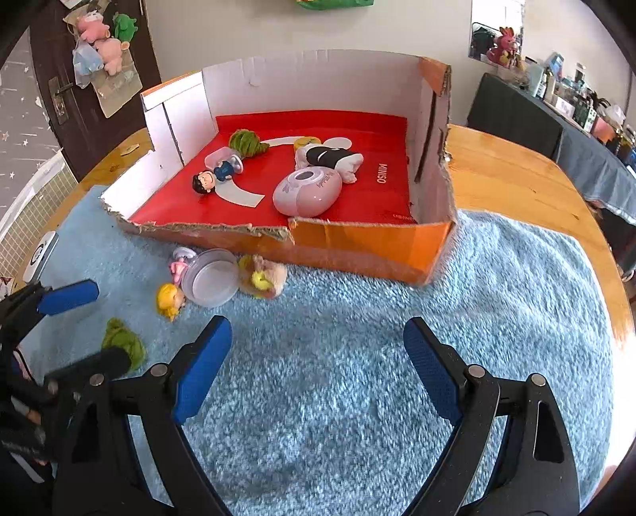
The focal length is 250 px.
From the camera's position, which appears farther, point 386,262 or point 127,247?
point 127,247

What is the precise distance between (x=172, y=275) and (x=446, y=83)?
0.704ft

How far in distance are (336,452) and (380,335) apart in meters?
0.066

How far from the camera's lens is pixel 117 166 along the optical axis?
33.2 centimetres

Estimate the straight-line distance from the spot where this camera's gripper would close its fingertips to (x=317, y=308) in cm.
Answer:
0.9

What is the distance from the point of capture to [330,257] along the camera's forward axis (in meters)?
0.131

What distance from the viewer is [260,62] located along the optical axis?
0.222m

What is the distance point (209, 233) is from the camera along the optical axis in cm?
12.0

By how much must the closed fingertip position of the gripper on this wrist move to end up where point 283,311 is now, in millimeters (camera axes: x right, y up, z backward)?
(-20, 3, -8)

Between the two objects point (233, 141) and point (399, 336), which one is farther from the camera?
point (233, 141)

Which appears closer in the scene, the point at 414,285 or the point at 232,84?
the point at 414,285

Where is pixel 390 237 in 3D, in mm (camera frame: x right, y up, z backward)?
(33, 7, -104)

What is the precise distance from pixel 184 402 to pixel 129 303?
0.131m

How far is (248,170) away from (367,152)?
123mm

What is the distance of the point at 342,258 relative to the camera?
12.9cm

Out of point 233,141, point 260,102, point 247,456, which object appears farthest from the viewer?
point 260,102

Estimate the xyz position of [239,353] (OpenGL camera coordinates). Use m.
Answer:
(-0.042, -0.055, -0.123)

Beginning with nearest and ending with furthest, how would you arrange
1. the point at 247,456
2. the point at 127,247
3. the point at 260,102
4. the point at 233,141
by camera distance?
the point at 247,456 → the point at 127,247 → the point at 233,141 → the point at 260,102

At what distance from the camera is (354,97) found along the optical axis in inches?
9.23

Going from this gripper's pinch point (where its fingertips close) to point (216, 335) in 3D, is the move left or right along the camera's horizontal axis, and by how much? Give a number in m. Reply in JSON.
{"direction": "left", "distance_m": 0.044}

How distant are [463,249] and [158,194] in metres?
0.288

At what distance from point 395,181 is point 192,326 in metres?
0.192

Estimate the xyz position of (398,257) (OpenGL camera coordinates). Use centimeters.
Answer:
(4.1, -0.2, -11.7)

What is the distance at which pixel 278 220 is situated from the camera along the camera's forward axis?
6.93 inches

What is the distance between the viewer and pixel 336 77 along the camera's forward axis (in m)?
0.222

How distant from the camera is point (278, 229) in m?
0.101

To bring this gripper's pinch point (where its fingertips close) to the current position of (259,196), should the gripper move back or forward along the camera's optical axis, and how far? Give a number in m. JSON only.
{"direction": "forward", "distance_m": 0.070}
